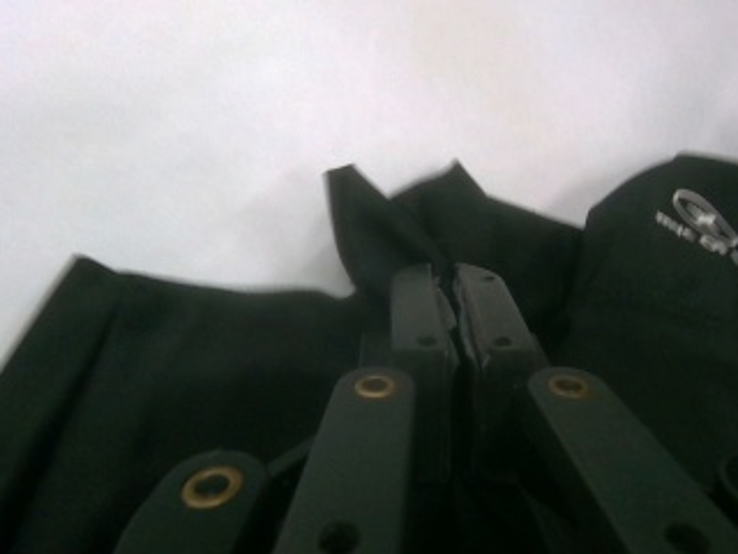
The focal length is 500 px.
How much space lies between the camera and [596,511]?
51mm

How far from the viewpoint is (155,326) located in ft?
0.307

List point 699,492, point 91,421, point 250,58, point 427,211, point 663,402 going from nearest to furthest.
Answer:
point 699,492 < point 91,421 < point 663,402 < point 427,211 < point 250,58

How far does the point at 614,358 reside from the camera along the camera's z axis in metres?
0.118

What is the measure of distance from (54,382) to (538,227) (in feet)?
0.420

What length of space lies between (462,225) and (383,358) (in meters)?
0.062

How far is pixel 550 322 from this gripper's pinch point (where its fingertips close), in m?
0.038

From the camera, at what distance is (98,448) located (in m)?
0.083

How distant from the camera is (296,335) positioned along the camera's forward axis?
0.324 feet

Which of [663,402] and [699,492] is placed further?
[663,402]

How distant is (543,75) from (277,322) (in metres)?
0.163

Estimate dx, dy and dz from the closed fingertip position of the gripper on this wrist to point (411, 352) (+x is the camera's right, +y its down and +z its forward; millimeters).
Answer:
(-9, 4, -33)

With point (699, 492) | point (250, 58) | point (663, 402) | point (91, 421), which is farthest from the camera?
point (250, 58)

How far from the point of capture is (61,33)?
0.143 meters

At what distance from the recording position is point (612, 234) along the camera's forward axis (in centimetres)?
14.7

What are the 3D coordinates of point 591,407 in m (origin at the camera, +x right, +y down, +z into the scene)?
(0.030, 0.017, 0.065)

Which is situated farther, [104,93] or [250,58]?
[250,58]

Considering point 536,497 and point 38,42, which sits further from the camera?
point 38,42

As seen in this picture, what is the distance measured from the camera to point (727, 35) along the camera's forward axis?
0.272 metres

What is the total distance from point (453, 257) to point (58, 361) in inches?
3.45

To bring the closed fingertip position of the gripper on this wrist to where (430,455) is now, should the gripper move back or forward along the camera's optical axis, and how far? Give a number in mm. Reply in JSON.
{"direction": "back", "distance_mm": 37}

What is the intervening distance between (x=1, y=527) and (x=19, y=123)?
9.5 cm

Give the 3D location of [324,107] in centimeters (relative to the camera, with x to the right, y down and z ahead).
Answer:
(-1.4, -5.3, 15.8)

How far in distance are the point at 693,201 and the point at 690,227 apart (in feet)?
0.044

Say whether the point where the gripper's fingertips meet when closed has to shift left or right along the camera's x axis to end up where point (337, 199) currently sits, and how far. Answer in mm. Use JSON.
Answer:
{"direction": "left", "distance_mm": 23}

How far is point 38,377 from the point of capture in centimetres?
8.5

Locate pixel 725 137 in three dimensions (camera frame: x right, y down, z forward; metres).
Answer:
(0.165, -0.065, 0.222)
